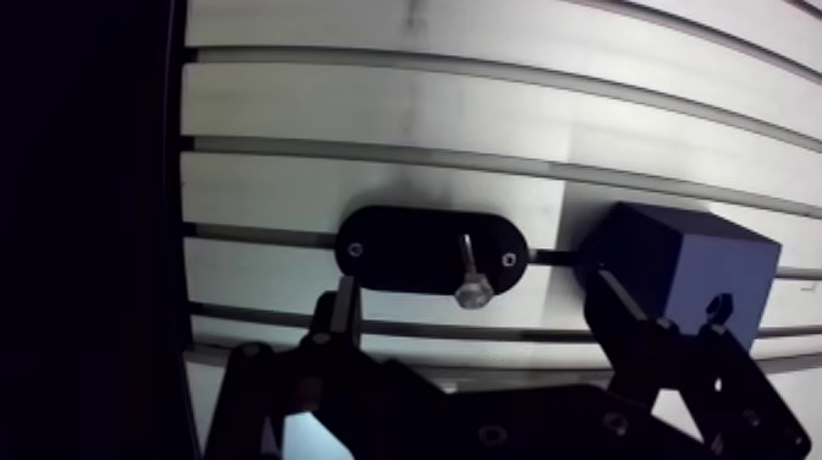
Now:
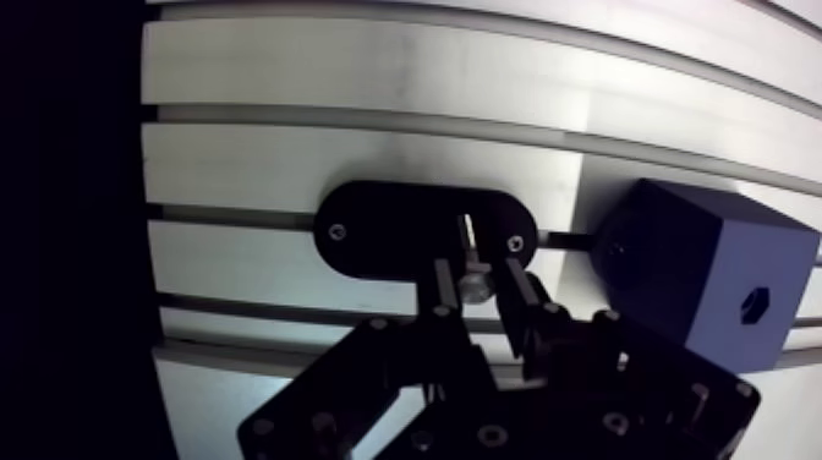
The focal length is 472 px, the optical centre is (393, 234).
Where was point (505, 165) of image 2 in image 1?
[499, 192]
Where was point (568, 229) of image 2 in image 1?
[553, 247]
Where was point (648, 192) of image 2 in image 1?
[624, 213]
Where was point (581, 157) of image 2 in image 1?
[564, 184]
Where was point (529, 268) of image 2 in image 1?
[520, 281]
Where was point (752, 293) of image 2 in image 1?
[717, 298]
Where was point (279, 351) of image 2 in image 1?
hidden
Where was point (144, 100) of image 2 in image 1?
[184, 132]
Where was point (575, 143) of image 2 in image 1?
[559, 172]
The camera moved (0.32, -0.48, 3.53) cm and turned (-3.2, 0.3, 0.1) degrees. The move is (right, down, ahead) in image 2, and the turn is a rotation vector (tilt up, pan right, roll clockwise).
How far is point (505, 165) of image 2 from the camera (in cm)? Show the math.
In image 1: (499, 192)
Lens distortion: small
With the camera's turn undone = (499, 192) rotated by (3.2, -0.3, -0.1) degrees = (497, 165)
Disparity in x = 497 - 505 = -8 px, too small to triangulate
Depth by eye ≈ 21.2 cm
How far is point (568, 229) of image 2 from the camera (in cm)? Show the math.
In image 1: (553, 247)
Lens distortion: too large to triangulate
Depth by eye ≈ 22.2 cm
